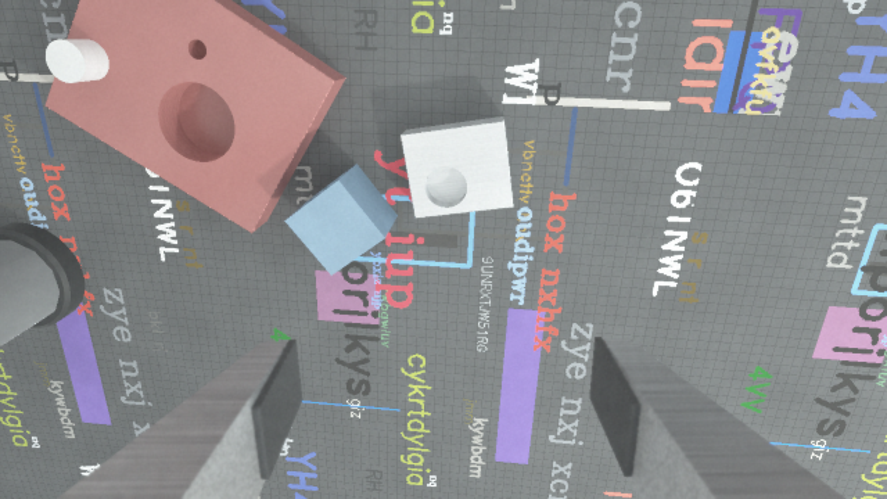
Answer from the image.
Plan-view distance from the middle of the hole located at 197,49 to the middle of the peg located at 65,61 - 76 mm
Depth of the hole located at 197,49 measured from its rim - 12 mm
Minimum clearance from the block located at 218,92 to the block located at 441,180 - 54 mm
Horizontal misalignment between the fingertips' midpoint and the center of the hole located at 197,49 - 197 mm
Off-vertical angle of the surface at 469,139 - 90 deg
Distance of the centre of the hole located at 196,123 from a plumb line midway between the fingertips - 195 mm
